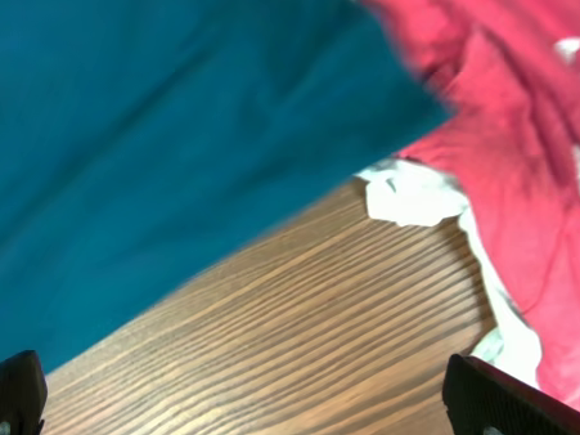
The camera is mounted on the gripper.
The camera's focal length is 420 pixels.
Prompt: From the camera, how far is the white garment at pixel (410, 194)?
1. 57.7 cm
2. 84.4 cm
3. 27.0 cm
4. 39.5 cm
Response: 3

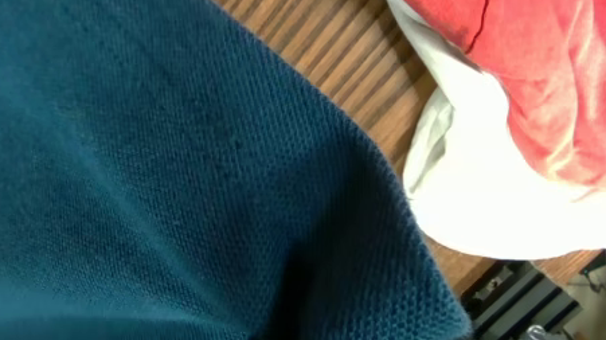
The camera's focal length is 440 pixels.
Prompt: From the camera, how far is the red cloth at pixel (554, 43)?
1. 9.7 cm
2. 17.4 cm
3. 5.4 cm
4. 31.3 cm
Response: 2

